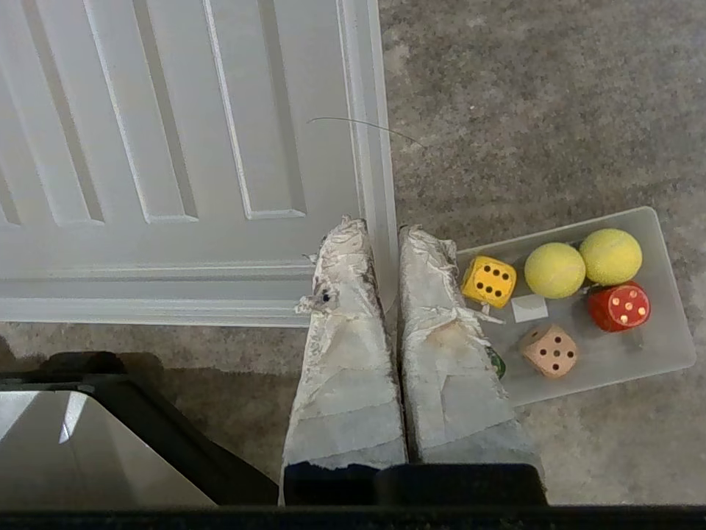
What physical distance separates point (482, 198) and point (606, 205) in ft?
0.520

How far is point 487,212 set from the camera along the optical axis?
2.026 feet

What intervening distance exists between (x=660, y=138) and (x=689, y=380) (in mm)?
310

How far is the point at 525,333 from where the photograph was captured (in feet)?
1.977

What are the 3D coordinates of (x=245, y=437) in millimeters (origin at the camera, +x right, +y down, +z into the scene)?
(-139, 224, 608)

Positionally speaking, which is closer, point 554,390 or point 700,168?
point 554,390

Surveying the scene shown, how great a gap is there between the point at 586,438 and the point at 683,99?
1.488 feet

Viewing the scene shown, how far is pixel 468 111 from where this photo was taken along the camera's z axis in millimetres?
627

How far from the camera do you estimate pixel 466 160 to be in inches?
24.53

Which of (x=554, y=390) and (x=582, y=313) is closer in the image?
(x=554, y=390)

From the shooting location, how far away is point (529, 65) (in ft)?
2.064

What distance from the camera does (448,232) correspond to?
2.011 feet

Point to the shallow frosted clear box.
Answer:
(668, 347)

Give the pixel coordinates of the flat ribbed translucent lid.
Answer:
[113,146]

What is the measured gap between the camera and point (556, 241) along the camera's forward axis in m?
0.578

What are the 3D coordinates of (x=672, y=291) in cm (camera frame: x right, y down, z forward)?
(35.4, 3.0, 52.9)

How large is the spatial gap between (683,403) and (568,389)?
18.9 cm

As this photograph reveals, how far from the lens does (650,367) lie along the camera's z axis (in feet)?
1.759
